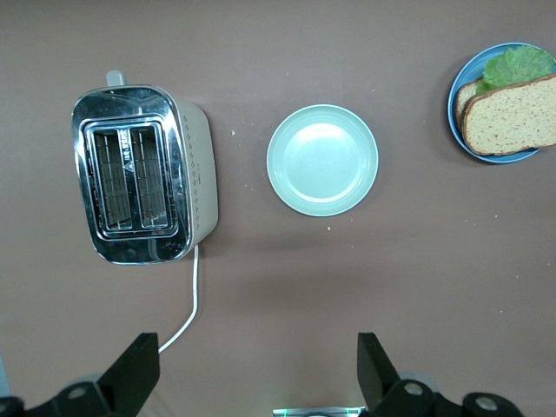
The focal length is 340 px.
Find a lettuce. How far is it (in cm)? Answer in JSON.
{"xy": [522, 64], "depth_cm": 55.3}
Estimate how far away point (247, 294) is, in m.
0.676
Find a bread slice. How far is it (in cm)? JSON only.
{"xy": [510, 119], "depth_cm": 55.6}
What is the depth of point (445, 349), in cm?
67.6
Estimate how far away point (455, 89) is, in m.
0.582
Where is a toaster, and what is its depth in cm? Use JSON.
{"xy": [143, 145], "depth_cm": 47.2}
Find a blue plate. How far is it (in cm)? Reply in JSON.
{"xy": [323, 152], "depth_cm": 61.5}
